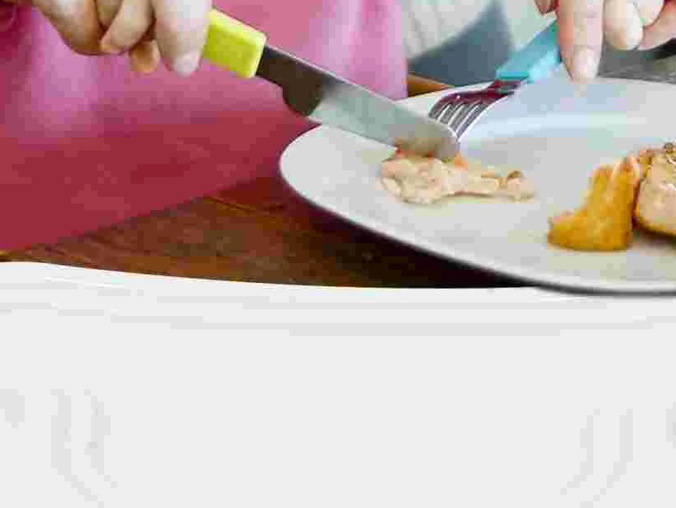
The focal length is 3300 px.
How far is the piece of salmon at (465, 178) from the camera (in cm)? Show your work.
Edges: (380, 178), (531, 188)
Real size: about 4.7 cm
Size in pixels = sqrt((531 - 380)^2 + (188 - 178)^2) = 151 px
Depth = focal length * real size / size in pixels = 3300 * 4.7 / 151 = 102.7 cm
